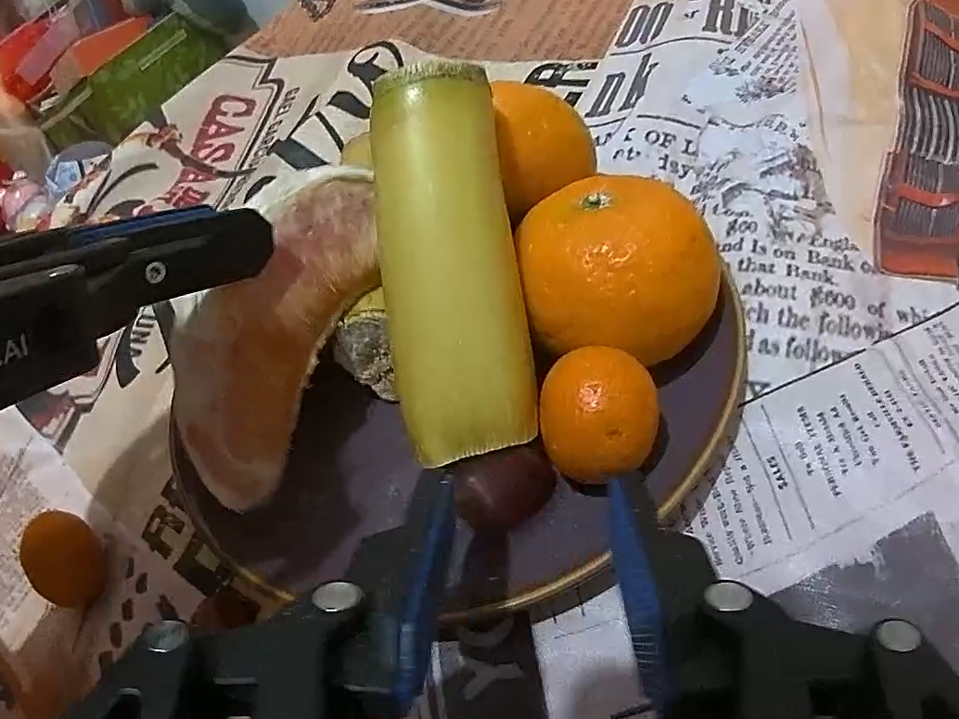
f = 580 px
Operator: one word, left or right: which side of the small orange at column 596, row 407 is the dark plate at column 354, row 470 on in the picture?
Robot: Left.
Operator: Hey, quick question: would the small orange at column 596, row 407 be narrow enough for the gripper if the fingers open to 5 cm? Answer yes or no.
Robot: Yes.
